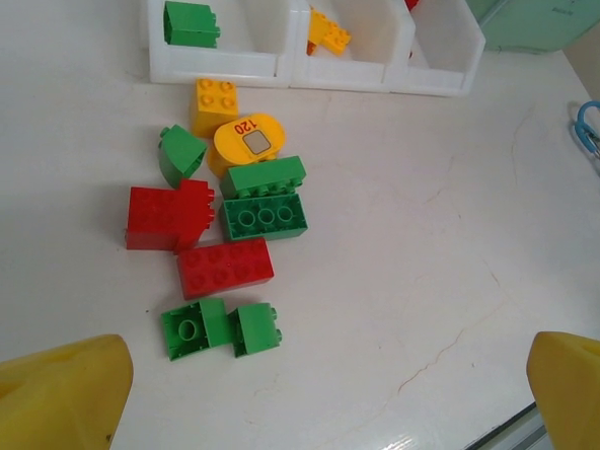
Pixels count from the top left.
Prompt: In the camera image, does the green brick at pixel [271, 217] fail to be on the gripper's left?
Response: no

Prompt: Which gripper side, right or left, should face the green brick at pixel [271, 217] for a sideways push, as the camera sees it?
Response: left

